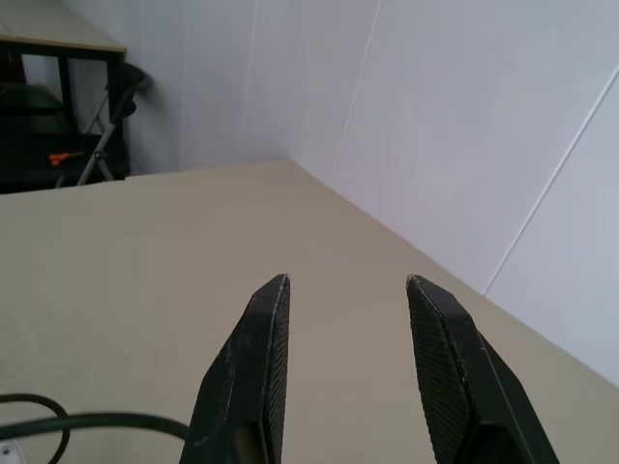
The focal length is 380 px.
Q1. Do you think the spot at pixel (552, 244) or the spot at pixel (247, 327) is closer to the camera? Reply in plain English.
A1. The closer one is the spot at pixel (247, 327).

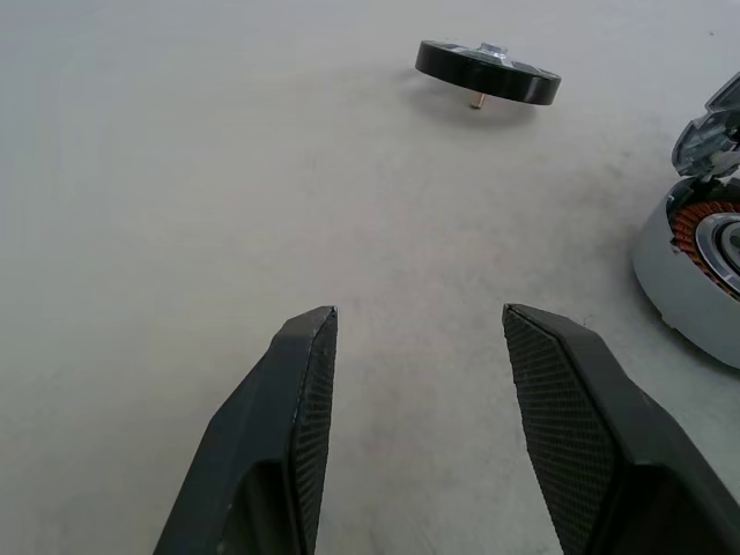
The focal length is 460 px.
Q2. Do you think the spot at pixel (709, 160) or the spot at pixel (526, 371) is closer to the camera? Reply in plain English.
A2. The closer one is the spot at pixel (526, 371).

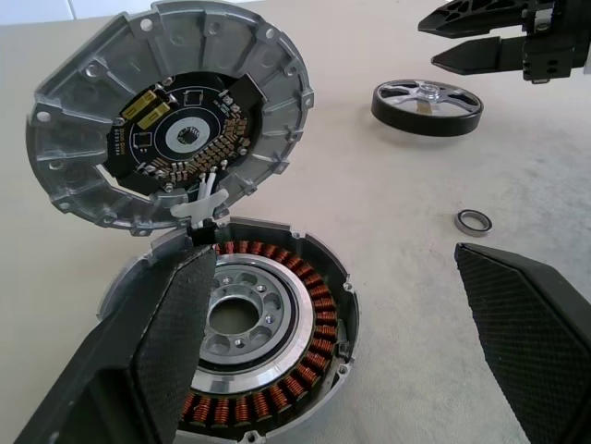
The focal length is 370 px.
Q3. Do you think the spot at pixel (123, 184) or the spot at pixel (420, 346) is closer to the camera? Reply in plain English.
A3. The closer one is the spot at pixel (123, 184).

